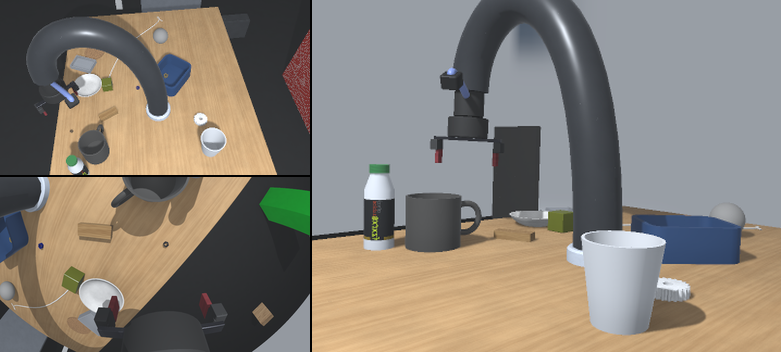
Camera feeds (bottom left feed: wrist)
- point (x=34, y=339) or the block at (x=95, y=230) in front: the block at (x=95, y=230)
- range to the mug at (x=151, y=189): 214 millimeters
- the cube at (x=72, y=279) depth value: 247 millimeters
